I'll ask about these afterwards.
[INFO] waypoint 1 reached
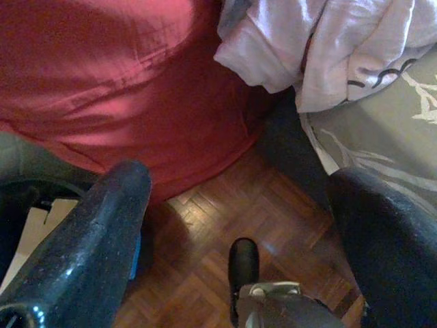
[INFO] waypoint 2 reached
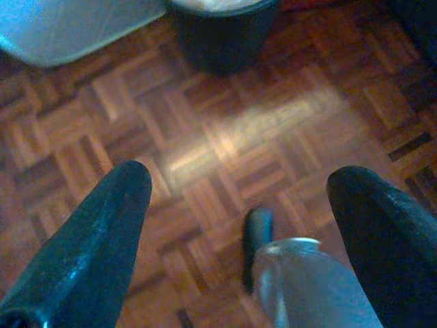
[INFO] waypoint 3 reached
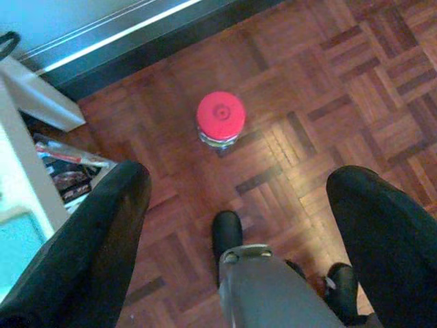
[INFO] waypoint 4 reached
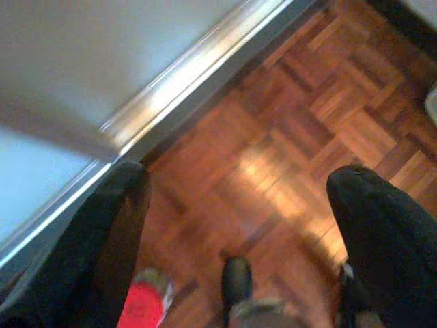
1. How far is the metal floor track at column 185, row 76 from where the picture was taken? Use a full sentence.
The camera is separated from the metal floor track at column 185, row 76 by 60.4 cm.
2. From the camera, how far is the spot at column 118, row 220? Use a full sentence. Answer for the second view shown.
The spot at column 118, row 220 has a depth from the camera of 6.9 cm.
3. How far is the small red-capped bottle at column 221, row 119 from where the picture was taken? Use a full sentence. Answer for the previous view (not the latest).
The depth of the small red-capped bottle at column 221, row 119 is 56.9 cm.
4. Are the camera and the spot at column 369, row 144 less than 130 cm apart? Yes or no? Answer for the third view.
yes
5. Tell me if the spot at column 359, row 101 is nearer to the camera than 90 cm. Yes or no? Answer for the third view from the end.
yes
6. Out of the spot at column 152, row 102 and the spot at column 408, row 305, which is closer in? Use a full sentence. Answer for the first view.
When the spot at column 152, row 102 and the spot at column 408, row 305 are compared by distance to the camera, the closer is the spot at column 408, row 305.
